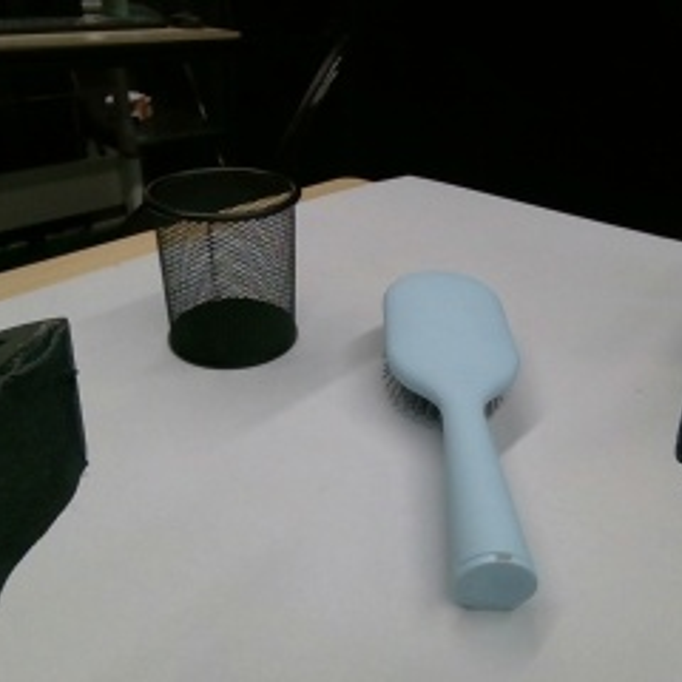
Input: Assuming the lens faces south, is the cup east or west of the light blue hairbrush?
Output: east
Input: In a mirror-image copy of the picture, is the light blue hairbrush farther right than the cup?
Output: no
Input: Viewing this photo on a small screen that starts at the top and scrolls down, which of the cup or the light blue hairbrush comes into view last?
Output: the light blue hairbrush
